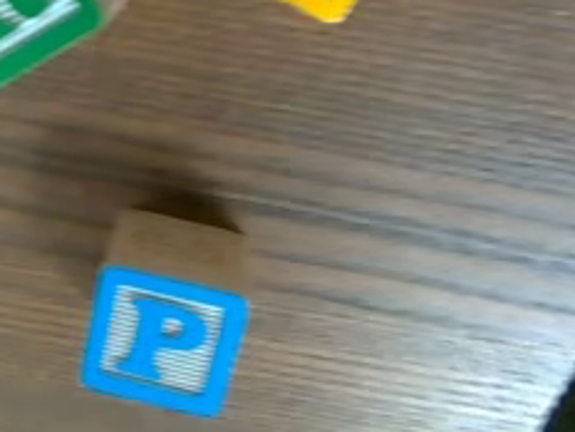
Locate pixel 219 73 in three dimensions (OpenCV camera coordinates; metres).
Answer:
(-0.015, -0.032, 0.177)

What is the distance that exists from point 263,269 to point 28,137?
64mm

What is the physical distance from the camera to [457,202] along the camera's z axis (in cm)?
19.3

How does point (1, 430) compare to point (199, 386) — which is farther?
point (1, 430)

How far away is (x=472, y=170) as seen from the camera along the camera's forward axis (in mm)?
190

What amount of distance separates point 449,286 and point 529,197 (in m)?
0.027

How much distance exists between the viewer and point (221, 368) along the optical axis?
0.560 ft

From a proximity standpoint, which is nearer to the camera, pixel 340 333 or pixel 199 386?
pixel 199 386

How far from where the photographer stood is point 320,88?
0.180 metres

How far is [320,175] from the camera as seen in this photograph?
18.8 centimetres

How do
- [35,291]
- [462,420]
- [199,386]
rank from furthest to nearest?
[462,420]
[35,291]
[199,386]

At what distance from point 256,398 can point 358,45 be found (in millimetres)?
92

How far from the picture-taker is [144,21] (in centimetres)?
17.1

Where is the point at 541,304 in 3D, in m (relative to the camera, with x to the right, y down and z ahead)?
(0.057, 0.020, 0.204)

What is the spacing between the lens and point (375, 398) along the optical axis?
0.696ft

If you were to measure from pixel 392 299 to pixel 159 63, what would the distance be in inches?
3.10

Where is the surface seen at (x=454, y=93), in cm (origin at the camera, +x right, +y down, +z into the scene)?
(3.5, -2.7, 18.3)

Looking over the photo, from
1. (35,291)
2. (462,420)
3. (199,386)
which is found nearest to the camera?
(199,386)

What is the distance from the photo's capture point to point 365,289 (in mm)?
200

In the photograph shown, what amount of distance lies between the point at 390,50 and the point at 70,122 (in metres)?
0.072

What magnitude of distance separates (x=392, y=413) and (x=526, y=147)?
0.242ft

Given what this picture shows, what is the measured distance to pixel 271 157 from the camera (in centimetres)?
18.6

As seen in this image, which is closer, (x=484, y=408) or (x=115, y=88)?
(x=115, y=88)
